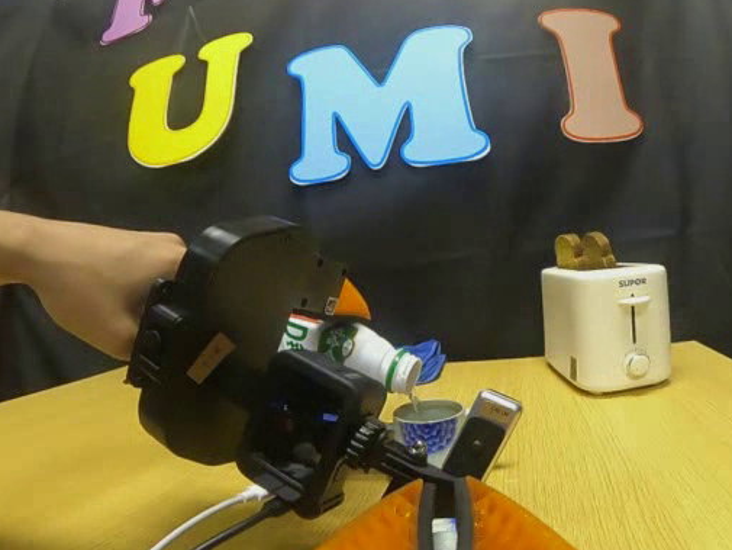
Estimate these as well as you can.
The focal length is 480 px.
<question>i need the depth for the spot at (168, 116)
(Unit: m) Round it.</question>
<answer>Roughly 0.85 metres</answer>
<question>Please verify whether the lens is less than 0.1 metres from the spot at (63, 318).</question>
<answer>No</answer>
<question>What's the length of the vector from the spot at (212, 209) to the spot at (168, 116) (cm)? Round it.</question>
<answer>Roughly 26 centimetres</answer>
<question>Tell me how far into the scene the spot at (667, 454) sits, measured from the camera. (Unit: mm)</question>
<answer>Roughly 294 millimetres</answer>
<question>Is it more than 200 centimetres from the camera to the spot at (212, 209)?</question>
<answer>No</answer>
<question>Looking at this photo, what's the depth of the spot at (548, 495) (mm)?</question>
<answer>Roughly 282 millimetres</answer>
